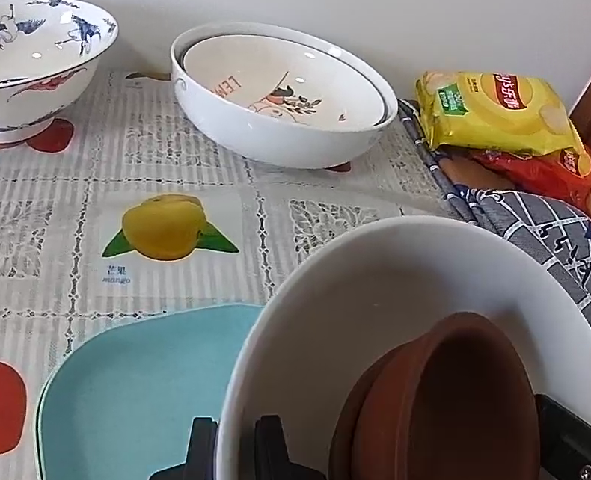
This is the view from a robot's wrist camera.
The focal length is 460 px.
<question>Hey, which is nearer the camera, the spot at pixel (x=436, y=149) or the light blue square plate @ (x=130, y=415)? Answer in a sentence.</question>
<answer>It looks like the light blue square plate @ (x=130, y=415) is nearer.</answer>
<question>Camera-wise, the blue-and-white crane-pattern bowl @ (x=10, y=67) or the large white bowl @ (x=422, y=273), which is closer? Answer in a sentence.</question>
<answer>The large white bowl is the nearer one.</answer>
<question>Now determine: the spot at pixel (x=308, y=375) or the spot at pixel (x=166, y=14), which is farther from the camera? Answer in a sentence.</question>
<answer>My answer is the spot at pixel (x=166, y=14).</answer>
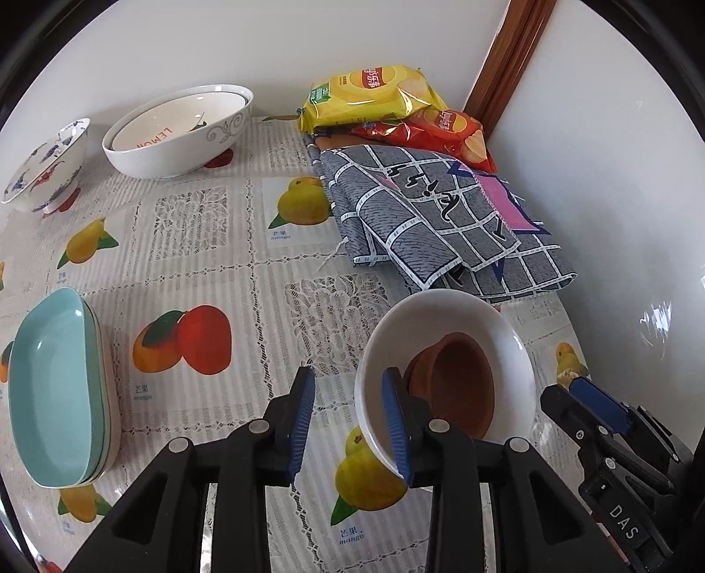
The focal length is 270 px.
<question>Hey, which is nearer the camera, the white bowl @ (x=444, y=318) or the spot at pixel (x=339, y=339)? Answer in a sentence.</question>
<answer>It looks like the white bowl @ (x=444, y=318) is nearer.</answer>
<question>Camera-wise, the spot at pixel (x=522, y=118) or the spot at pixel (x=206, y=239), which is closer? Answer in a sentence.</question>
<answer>The spot at pixel (x=206, y=239) is the nearer one.</answer>
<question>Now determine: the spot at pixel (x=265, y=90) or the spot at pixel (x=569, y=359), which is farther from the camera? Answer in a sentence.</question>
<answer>My answer is the spot at pixel (x=265, y=90).</answer>
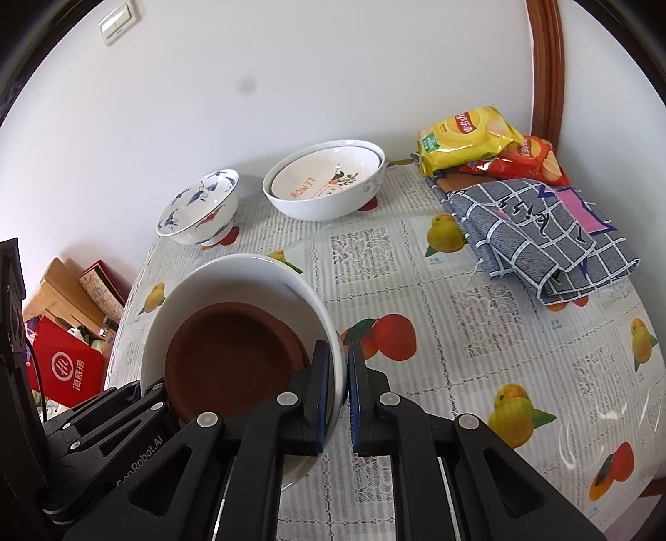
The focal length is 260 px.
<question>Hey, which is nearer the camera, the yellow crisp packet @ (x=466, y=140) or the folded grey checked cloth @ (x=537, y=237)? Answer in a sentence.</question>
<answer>It looks like the folded grey checked cloth is nearer.</answer>
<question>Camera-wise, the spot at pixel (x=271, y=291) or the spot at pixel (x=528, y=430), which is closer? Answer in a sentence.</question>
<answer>The spot at pixel (x=271, y=291) is the nearer one.</answer>
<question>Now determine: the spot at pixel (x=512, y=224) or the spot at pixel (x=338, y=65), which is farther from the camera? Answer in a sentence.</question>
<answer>My answer is the spot at pixel (x=338, y=65).</answer>
